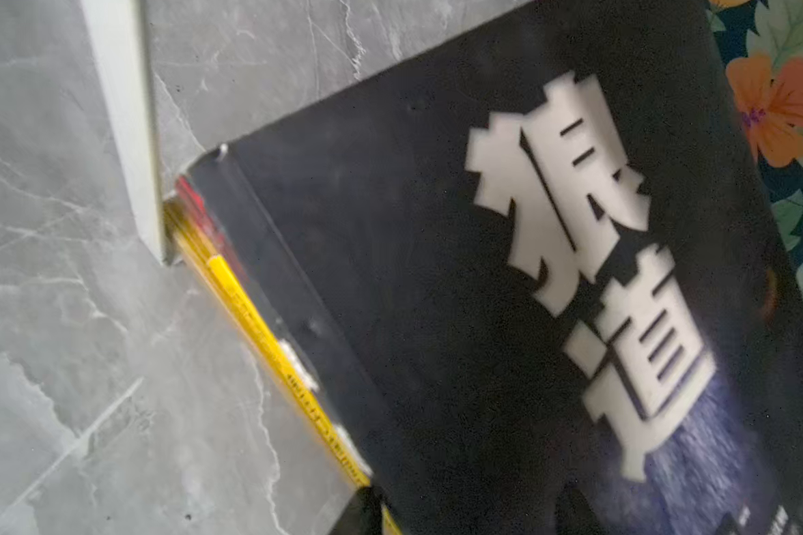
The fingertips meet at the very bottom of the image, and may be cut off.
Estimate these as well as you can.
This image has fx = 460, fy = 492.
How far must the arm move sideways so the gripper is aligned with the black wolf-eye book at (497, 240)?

right 0.8 centimeters

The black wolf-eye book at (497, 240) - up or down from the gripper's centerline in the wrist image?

up

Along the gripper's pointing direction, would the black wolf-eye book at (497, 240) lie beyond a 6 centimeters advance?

no

